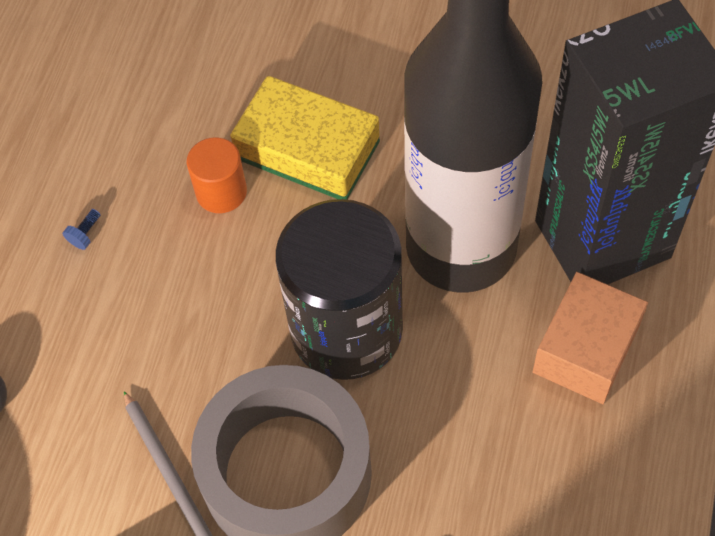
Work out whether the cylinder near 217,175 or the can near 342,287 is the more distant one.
cylinder
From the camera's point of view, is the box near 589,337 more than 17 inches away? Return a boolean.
True
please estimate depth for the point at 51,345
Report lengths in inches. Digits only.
32.8
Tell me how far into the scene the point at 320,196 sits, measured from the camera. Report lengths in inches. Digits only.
34.6
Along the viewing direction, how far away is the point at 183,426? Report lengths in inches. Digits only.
31.6
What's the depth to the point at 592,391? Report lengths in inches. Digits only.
31.1
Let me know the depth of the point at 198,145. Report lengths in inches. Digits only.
33.5
